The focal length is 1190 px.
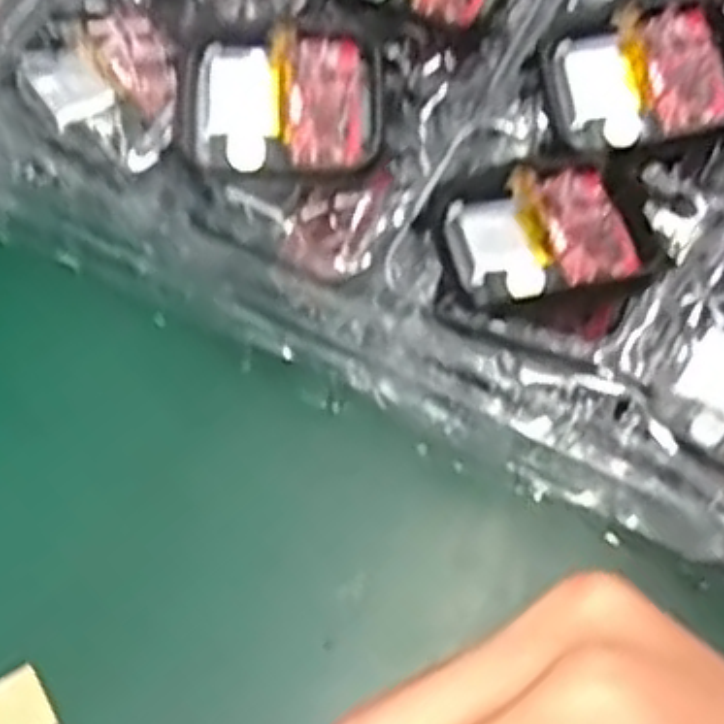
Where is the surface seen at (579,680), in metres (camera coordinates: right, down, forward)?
(0.035, 0.051, 0.185)

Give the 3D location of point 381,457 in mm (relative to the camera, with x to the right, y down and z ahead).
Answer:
(6, 24, 292)

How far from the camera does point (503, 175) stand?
0.822 ft

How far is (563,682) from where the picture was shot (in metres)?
0.19

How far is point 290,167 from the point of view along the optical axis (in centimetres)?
25.1

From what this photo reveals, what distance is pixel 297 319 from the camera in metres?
0.27

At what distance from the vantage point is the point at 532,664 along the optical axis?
0.20m

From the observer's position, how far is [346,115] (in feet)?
0.84

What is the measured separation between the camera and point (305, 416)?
0.30 metres

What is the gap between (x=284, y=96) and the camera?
10.12 inches

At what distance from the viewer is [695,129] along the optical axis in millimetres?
253
